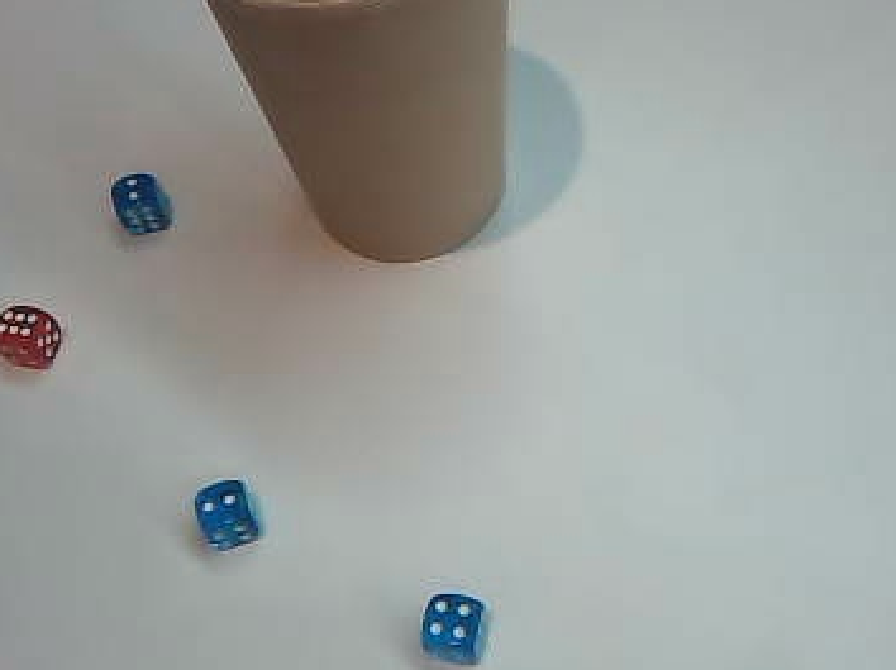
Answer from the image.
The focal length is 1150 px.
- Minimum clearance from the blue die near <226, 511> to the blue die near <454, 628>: 0.04 m
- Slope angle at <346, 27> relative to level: 80°
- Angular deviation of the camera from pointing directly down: 34°
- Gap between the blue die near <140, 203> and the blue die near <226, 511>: 0.09 m
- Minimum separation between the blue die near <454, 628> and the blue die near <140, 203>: 0.14 m
